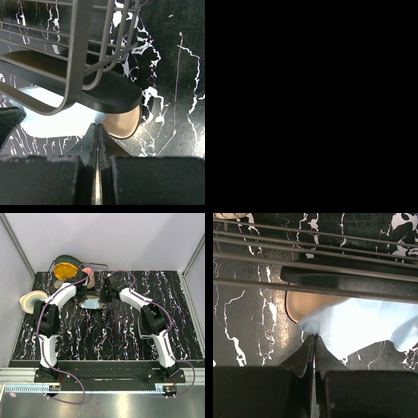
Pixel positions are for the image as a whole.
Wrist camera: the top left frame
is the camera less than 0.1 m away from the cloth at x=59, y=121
No.
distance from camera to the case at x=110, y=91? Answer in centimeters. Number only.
12.8
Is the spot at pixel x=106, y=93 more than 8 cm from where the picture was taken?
Yes.
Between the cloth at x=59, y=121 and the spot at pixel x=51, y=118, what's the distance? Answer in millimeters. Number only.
10
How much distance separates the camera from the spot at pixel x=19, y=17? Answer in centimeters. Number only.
24.2
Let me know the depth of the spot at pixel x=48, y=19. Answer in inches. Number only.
8.5
